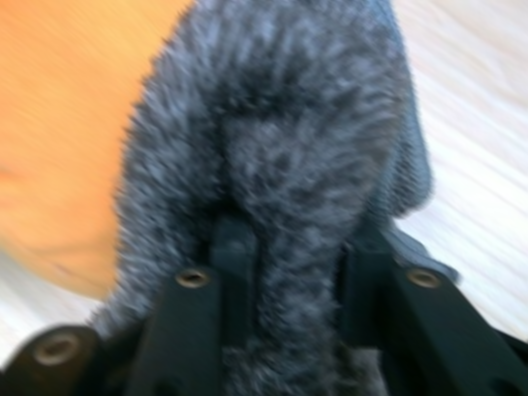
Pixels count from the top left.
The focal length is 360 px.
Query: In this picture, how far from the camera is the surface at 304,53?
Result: Approximately 72 mm
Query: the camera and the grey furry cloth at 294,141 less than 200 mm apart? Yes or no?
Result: Yes
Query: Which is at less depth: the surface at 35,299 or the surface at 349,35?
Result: The surface at 349,35
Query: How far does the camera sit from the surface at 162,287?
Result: Approximately 68 mm
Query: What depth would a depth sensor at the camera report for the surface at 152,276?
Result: Approximately 87 mm
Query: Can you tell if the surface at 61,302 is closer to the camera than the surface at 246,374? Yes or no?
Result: No
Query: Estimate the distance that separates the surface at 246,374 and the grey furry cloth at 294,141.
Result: Approximately 56 mm
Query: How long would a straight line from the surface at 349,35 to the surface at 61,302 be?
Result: Approximately 164 mm
